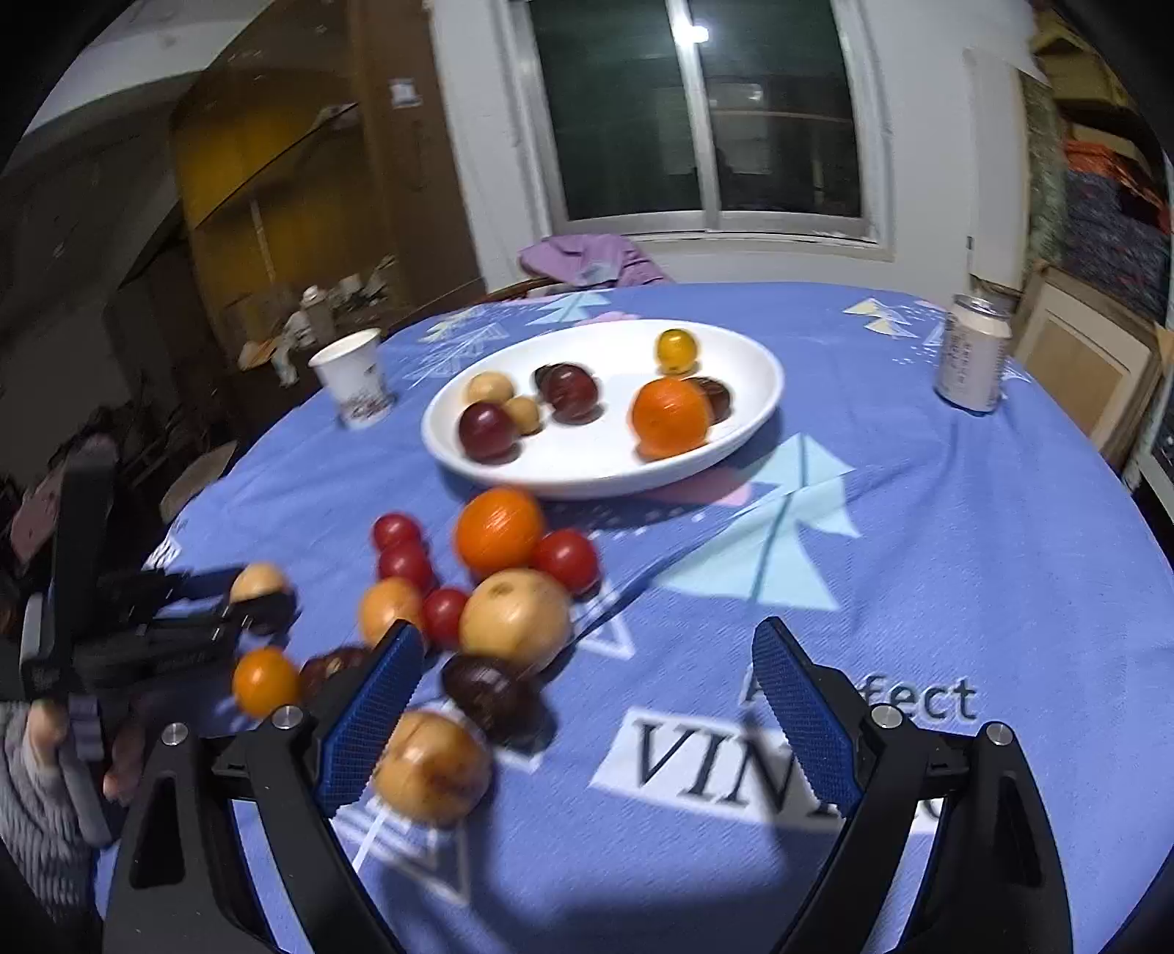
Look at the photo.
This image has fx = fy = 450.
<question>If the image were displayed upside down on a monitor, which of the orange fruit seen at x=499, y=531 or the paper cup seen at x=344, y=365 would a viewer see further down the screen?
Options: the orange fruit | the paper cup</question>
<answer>the paper cup</answer>
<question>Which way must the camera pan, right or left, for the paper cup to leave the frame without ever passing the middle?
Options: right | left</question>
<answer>right</answer>
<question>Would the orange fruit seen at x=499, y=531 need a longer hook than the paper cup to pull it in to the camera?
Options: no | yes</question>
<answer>no</answer>
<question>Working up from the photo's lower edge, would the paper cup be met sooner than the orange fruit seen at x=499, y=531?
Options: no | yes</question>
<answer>no</answer>
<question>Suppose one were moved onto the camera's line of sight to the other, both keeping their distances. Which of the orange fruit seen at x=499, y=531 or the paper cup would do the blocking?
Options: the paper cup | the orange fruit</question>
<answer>the orange fruit</answer>
